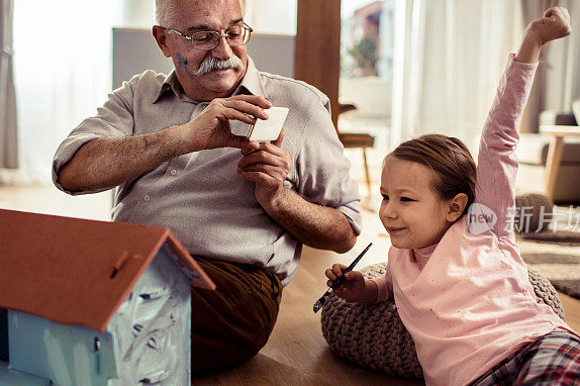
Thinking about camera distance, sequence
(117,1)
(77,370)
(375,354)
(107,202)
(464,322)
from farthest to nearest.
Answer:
1. (117,1)
2. (107,202)
3. (375,354)
4. (464,322)
5. (77,370)

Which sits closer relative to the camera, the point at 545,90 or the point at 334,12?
the point at 334,12

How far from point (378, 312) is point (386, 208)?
0.32 meters

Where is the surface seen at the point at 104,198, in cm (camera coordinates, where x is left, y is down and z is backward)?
(140, 4, -530)

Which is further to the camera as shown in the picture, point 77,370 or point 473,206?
point 473,206

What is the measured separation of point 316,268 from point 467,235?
1.49m

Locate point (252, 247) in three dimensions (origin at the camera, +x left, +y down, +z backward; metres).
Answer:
(0.09, 0.12, -1.59)

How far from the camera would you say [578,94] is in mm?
7215

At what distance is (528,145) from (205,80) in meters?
4.32

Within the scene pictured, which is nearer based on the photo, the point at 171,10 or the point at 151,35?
the point at 171,10

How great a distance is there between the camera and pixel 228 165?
5.29 ft

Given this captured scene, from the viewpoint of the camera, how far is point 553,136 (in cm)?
445

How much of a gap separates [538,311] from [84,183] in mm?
975

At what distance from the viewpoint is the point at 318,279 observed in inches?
104

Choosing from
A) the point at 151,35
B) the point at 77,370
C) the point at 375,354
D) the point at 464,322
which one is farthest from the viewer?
the point at 151,35

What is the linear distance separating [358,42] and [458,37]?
1.46m

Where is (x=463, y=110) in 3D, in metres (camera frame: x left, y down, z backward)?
(-1.73, -0.82, -7.03)

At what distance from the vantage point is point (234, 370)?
161cm

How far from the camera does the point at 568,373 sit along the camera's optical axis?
1022 millimetres

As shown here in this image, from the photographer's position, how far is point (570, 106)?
714cm

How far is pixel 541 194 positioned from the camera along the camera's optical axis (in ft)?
12.8

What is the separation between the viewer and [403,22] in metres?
6.90

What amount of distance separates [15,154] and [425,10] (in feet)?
13.2
